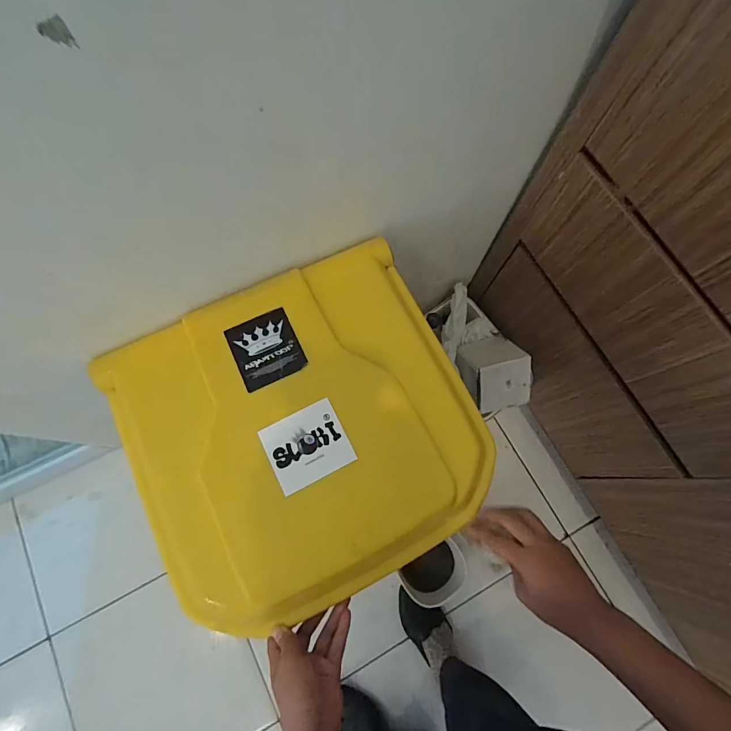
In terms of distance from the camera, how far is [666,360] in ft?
1.811

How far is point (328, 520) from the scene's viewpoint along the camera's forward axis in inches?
16.67

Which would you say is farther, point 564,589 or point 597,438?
point 597,438

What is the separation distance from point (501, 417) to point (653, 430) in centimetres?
42.7

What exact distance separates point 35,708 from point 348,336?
4.233 feet

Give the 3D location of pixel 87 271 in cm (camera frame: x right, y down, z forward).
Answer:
(-50.5, -17.0, 69.6)

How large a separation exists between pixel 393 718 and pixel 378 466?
2.529 feet

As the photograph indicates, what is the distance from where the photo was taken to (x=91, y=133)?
649 millimetres

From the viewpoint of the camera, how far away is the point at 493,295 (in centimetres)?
87.0

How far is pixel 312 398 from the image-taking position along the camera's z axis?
46.0cm

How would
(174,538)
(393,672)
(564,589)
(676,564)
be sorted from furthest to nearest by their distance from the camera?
1. (393,672)
2. (676,564)
3. (174,538)
4. (564,589)

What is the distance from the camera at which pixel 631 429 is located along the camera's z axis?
2.240 feet

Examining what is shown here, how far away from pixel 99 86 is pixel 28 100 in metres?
0.145

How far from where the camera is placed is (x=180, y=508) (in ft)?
1.411

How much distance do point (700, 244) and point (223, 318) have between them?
0.577 meters

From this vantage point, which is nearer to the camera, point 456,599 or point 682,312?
point 682,312

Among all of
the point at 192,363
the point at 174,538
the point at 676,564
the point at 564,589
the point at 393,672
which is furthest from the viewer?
the point at 393,672

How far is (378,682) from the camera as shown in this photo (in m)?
0.875

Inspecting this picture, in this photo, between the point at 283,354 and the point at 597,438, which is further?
the point at 597,438

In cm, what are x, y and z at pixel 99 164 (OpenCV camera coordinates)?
(-46.2, -34.9, 66.7)

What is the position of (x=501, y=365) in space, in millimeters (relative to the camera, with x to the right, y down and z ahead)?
(277, 1, 779)

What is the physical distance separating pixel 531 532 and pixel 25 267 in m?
0.804

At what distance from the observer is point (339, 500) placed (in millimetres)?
429
